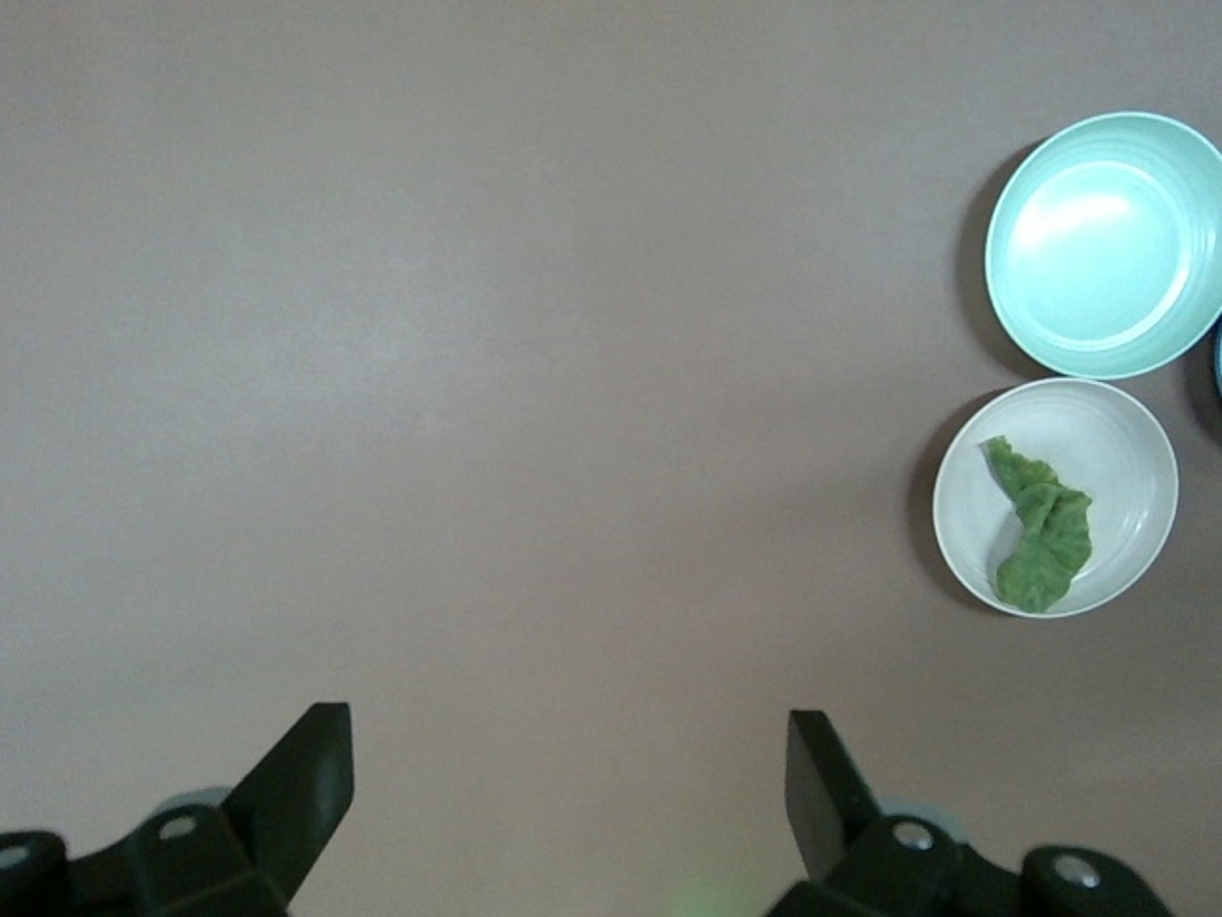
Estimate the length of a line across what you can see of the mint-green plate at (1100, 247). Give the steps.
Actual size: about 19.7 cm
Edge pixels: (1103, 115), (1103, 377)
Size in the image = 377 - 115 = 262 px
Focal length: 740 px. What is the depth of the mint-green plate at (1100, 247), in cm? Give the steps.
Depth = focal length * actual size / size in the image = 740 * 19.7 / 262 = 55.6 cm
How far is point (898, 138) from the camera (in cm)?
57.5
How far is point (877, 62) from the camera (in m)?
0.566
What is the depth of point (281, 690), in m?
0.643
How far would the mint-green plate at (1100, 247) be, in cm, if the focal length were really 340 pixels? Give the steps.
Depth = focal length * actual size / size in the image = 340 * 19.7 / 262 = 25.6 cm
